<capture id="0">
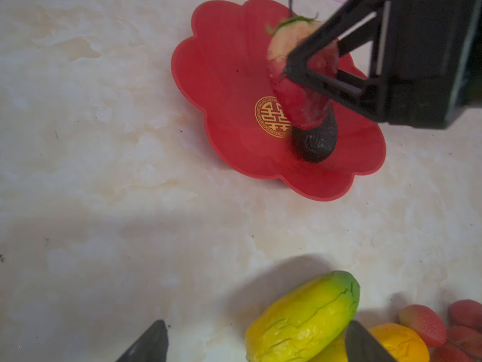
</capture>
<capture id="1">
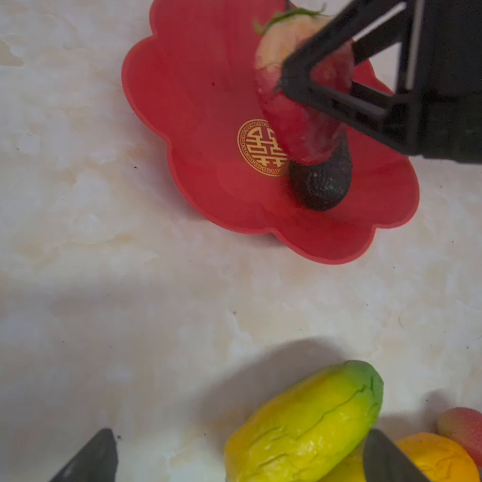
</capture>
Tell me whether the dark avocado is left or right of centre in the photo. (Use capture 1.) right
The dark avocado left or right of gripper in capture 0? right
